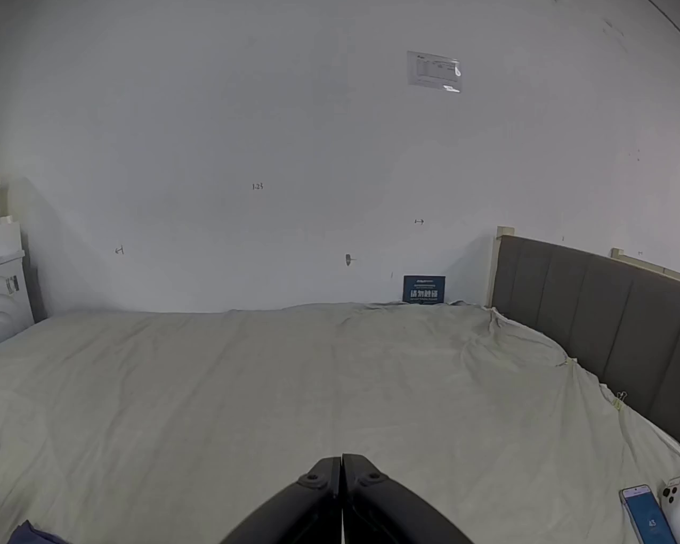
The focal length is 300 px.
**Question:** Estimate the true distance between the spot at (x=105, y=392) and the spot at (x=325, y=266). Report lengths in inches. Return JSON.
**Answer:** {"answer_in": 33.8}

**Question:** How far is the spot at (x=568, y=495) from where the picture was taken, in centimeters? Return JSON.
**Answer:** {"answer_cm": 26.4}

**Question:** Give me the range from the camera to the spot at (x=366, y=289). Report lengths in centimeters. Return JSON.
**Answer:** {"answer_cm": 119.6}

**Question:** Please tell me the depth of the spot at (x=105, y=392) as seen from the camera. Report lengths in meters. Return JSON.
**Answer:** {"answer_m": 0.508}

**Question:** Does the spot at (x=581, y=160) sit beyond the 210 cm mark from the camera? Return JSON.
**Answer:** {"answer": false}

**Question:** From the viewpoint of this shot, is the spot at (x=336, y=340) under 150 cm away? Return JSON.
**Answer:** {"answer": true}

